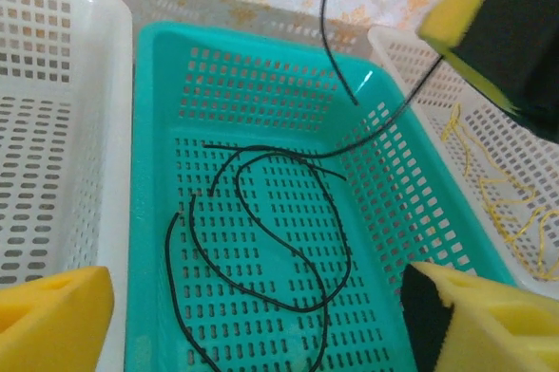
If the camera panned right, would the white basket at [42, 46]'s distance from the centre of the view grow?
yes
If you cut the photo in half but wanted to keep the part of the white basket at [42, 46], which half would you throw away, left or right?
right
